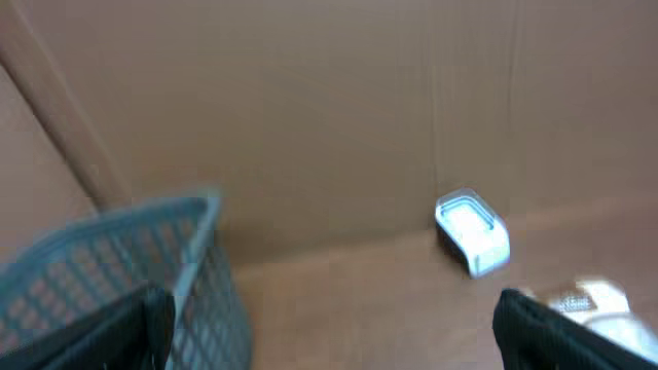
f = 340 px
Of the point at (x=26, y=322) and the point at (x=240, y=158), the point at (x=240, y=158) is higher.
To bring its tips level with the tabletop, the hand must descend 40.7 cm.
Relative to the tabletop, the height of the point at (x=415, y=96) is 30.7 cm.
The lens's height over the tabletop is 48.0 cm.
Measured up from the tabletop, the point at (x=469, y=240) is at 6.6 cm.
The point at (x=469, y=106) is 26.5 cm above the tabletop.
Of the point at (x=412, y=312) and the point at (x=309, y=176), the point at (x=412, y=312) is lower.
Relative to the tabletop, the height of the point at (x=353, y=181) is 16.2 cm.
